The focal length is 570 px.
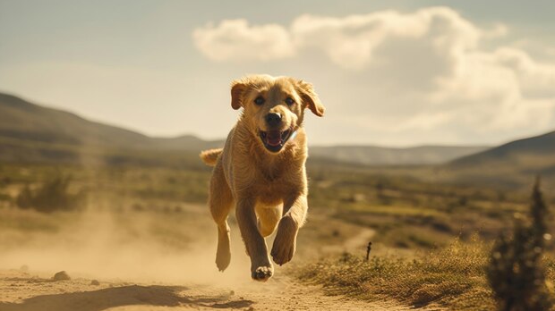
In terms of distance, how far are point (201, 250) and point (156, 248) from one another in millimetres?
1605

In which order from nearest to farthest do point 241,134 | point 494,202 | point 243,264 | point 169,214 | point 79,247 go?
point 241,134
point 243,264
point 79,247
point 169,214
point 494,202

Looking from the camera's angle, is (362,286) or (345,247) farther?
(345,247)

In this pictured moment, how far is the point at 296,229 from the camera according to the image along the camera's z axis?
7325 millimetres

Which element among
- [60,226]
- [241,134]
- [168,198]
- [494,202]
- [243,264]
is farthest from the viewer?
[494,202]

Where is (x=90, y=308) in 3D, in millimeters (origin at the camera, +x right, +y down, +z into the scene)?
(-1957, 1610, 5950)

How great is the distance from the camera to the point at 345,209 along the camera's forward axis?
56.3 meters

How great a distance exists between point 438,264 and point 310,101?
342 centimetres

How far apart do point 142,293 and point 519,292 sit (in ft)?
13.7

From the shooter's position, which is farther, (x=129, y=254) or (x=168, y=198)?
(x=168, y=198)

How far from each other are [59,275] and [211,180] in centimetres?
290

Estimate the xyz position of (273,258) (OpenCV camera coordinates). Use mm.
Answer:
(-51, 1304, 7153)

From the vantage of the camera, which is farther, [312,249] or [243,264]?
[312,249]

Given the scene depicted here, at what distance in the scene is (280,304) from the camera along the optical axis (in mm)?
7845

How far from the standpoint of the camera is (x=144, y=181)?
7678 centimetres

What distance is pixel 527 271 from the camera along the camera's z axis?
4.69 meters

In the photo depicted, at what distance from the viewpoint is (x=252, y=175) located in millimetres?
8110

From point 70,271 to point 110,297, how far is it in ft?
20.4

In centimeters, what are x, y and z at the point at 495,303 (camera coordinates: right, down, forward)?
(231, 157, 600)

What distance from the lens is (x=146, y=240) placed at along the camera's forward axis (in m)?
21.9

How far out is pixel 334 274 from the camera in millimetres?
10172

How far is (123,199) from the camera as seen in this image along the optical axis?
45.3m

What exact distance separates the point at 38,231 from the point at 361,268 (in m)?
16.2
